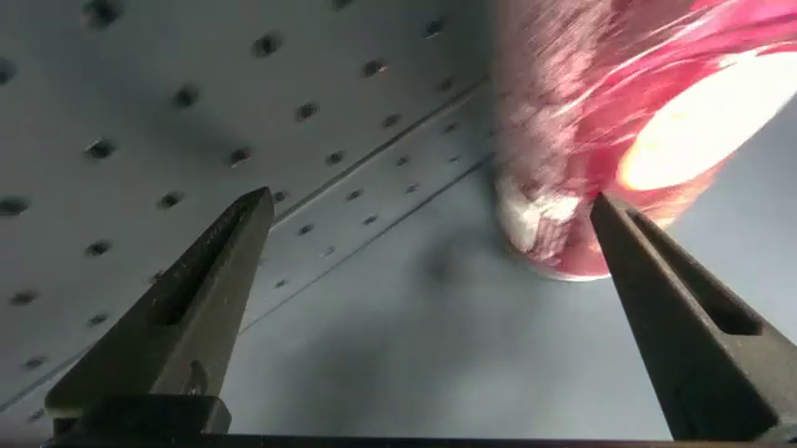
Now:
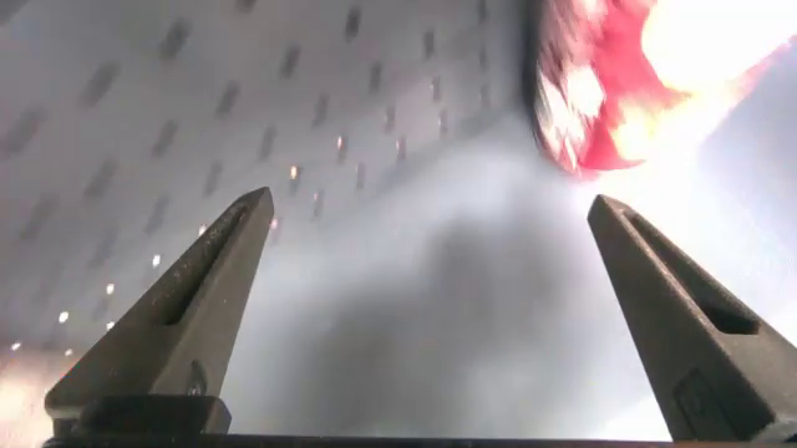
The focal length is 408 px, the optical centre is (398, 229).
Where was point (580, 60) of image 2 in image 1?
moved
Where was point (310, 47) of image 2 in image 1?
[323, 101]
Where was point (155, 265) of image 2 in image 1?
hidden
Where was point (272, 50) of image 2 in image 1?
[281, 106]
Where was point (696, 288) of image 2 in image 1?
on the gripper
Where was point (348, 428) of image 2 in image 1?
out of view
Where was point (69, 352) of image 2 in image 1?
hidden
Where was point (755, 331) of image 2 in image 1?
on the gripper
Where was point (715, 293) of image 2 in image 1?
on the gripper
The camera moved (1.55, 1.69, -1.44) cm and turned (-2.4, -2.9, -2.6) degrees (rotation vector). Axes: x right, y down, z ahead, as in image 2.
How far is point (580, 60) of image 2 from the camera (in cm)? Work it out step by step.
Same point in image 1: it moved, so can't triangulate
Depth ≈ 14.0 cm
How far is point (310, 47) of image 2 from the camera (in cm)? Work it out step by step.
Same point in image 1: (323, 101)
Lens distortion: small
With the camera's turn undone = (323, 101) rotated by (2.4, 2.9, 2.6) degrees = (350, 80)
Parallax in x = 350 - 310 = 40 px
Pixels from centre = 350 - 398 = -48 px
Depth = (focal length × move right - pixels from centre × move ahead) / parallax = (408 × 1.55 - (-48) × (-1.44)) / 40 = (632.4 - 69.12) / 40 = 563.28 / 40 = 14.1 cm
